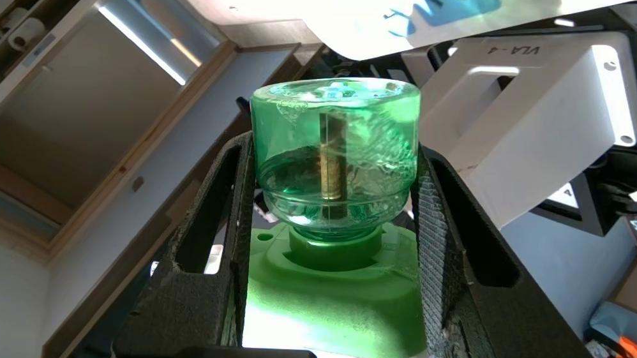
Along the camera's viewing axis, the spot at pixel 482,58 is 480 mm out.
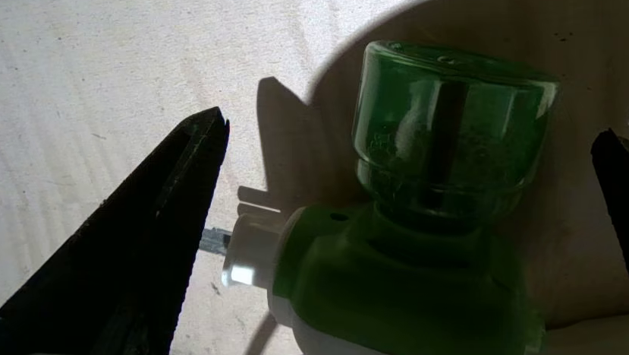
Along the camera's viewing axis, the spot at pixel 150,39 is 164 mm out.
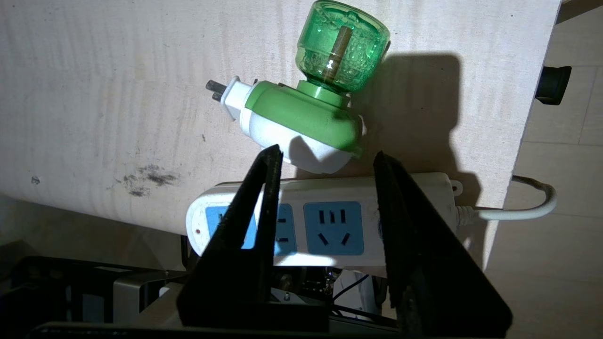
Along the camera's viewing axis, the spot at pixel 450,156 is 186 mm out.
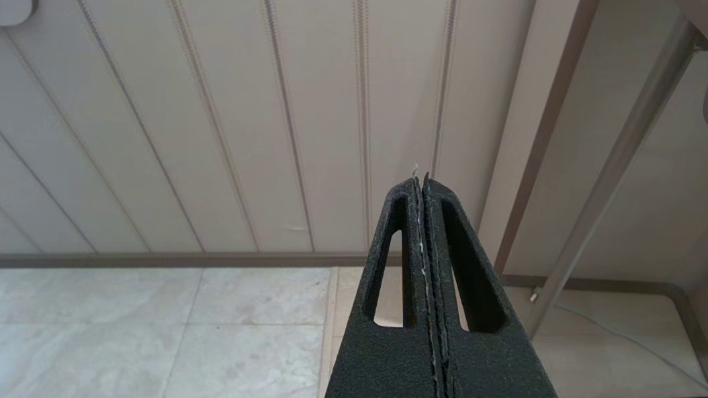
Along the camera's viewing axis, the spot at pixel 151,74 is 626 mm out.
